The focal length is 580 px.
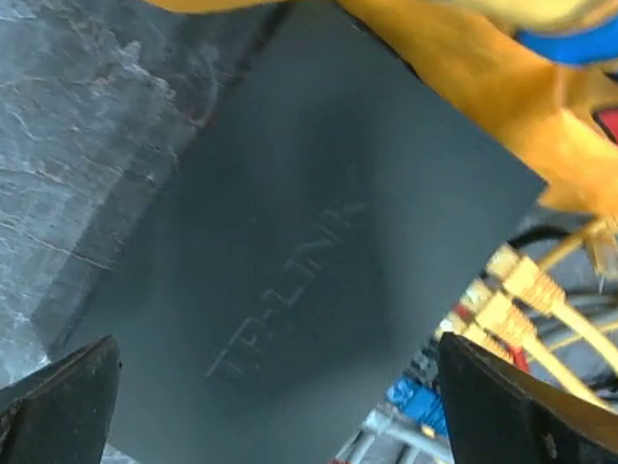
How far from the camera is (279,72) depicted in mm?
176

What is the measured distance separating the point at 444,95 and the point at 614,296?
0.194 metres

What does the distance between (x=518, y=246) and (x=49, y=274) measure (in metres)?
0.210

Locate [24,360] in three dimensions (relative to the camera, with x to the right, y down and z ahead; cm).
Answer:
(-10.5, 4.7, 20.4)

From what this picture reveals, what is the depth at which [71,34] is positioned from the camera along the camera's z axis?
0.175m

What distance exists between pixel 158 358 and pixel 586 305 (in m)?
0.249

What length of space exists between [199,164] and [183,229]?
0.021m

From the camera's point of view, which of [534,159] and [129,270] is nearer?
[129,270]

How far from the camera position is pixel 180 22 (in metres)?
0.187

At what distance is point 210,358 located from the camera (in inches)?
7.29

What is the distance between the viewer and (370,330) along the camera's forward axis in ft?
0.623

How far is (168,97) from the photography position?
194 millimetres

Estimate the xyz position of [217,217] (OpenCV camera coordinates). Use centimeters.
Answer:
(-2.9, -0.4, 18.0)

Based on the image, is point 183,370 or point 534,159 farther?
point 534,159

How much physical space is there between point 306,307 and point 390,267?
30 millimetres

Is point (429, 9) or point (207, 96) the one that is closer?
point (429, 9)

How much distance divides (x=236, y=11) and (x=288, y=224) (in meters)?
0.073

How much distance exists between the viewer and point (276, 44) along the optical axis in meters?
0.176

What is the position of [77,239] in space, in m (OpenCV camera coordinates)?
(-0.080, 0.003, 0.197)

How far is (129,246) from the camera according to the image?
0.596ft

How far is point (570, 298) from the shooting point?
31.7 centimetres
